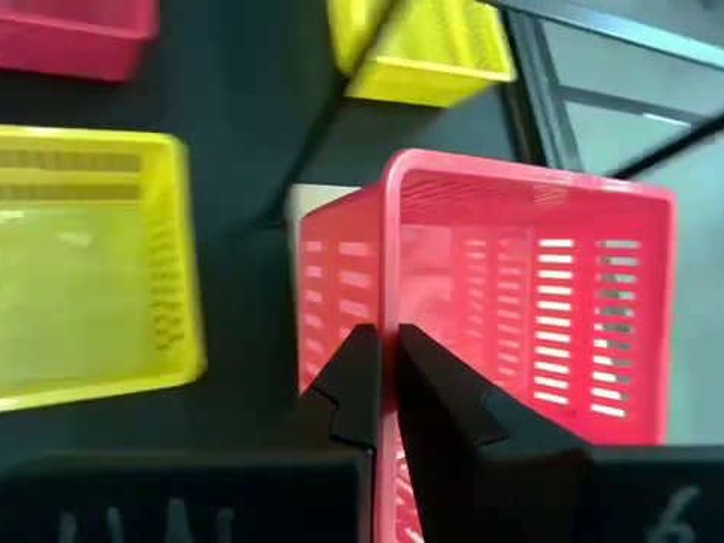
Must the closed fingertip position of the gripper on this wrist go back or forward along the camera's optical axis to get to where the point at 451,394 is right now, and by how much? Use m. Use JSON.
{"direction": "back", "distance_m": 0.037}

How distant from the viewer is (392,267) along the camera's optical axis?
9.7 centimetres

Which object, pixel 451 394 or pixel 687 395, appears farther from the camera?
pixel 687 395

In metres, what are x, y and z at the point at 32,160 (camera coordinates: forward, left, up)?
(0.211, 0.144, 0.049)

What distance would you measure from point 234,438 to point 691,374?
1.77m

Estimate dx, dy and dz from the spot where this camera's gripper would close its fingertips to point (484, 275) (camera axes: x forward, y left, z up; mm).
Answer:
(88, -41, 17)

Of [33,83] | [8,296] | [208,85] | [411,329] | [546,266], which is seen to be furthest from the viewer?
[208,85]

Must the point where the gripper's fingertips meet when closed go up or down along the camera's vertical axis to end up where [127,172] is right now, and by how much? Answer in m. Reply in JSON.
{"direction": "up", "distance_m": 0.066}

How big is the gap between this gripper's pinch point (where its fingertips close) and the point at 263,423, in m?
0.17

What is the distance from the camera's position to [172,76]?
292 mm

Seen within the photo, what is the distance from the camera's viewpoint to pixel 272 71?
1.051ft

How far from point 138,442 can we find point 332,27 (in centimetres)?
29.5

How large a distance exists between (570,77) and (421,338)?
1.97 meters

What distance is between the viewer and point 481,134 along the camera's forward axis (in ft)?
1.24

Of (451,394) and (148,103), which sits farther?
(148,103)

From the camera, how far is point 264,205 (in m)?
0.29

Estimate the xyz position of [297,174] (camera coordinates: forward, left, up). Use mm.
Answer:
(303, 40, 60)

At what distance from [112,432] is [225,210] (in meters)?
0.13

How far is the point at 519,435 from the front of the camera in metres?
0.06

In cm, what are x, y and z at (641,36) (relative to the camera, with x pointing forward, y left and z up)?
(17.1, -9.7, 8.1)

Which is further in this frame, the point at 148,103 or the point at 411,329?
the point at 148,103

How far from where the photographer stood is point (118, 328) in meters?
0.24

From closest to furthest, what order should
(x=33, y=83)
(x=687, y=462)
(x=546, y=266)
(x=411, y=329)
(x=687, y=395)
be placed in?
(x=687, y=462) → (x=411, y=329) → (x=546, y=266) → (x=33, y=83) → (x=687, y=395)

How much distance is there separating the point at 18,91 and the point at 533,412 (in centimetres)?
30.0

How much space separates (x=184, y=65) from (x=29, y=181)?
12.1cm

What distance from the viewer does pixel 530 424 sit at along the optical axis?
0.06 m

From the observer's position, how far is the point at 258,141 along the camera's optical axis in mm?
302
